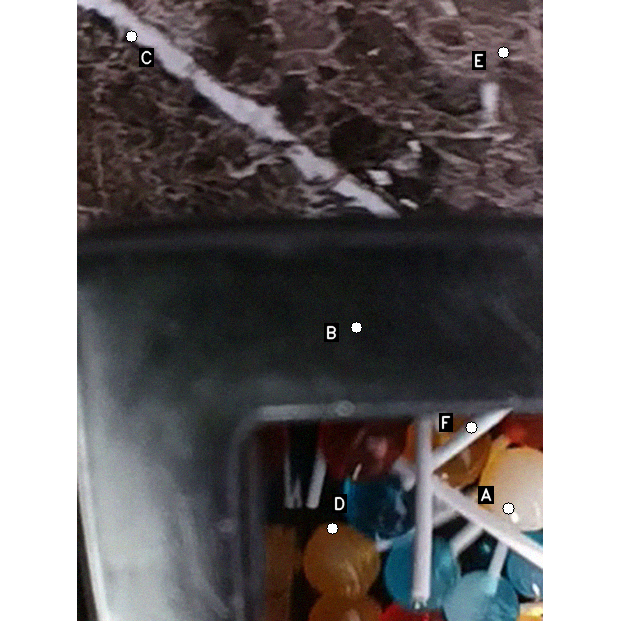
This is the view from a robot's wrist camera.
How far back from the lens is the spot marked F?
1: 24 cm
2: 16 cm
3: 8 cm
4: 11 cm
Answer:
4
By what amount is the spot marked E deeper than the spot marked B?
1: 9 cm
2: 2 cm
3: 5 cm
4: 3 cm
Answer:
1
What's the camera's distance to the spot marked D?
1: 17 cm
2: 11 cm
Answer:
2
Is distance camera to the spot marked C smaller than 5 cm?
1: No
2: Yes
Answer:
1
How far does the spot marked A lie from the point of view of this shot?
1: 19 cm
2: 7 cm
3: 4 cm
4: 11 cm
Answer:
4
